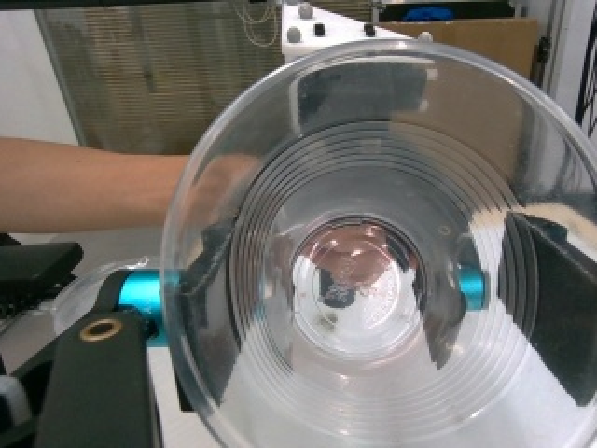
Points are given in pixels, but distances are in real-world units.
Compute the norm of the vector from pixel (66, 83) to pixel (555, 62). 2.51 meters
Is pixel (137, 62) further back in the scene than pixel (555, 62)? Answer yes or no. yes
Length of the straight line joining pixel (23, 112) and pixel (51, 277)? 2.33 meters
